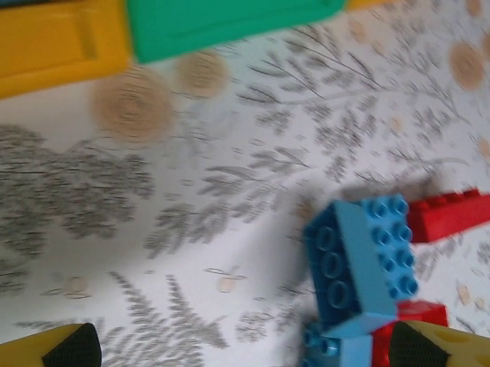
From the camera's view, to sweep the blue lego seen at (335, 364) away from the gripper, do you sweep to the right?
Yes
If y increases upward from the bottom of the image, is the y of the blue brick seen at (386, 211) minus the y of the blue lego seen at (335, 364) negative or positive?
Positive
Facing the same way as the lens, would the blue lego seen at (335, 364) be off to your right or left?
Right
